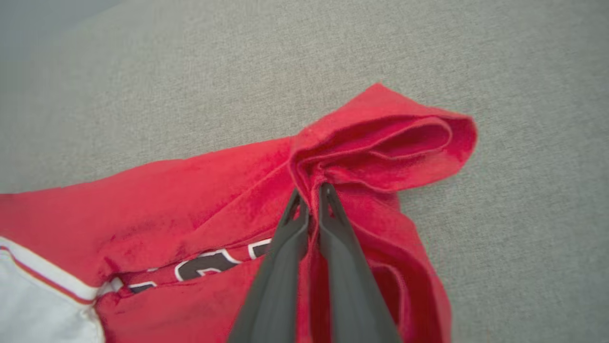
How much farther the point at column 100, row 31 is than the point at column 200, row 75 from the camera: 0.077 m.
How much farther the point at column 305, row 27 is than the point at column 147, row 291 from the camera: 0.050 m.
The estimated depth of the point at column 304, row 69 from the camera is 0.192 m.
The distance from the point at column 100, row 31 to the point at column 299, row 96 is 0.304 m.
The photo places the point at column 299, row 96 at a depth of 0.184 m.
The point at column 111, row 190 and the point at column 147, row 291 are 0.081 m apart.
From the lens, the point at column 111, row 190 is about 0.176 m away.
